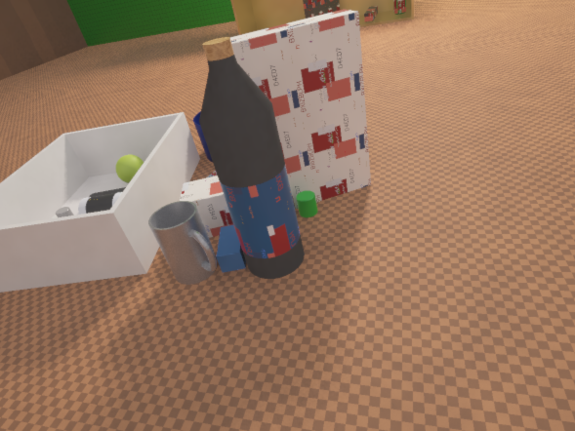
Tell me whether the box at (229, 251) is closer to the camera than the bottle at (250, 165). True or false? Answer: false
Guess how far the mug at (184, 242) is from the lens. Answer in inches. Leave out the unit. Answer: 20.4
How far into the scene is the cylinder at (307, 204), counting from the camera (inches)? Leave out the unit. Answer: 24.6
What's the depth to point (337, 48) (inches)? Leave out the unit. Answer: 21.4
